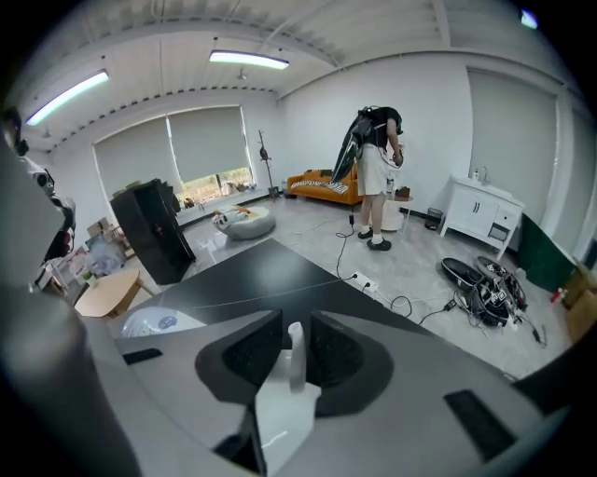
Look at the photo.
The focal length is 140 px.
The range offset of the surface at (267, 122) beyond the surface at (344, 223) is 0.9 m.
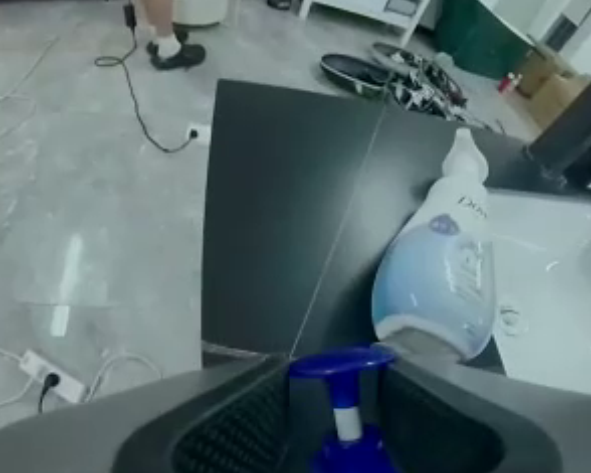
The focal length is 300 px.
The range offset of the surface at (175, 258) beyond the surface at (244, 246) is 0.8 m.
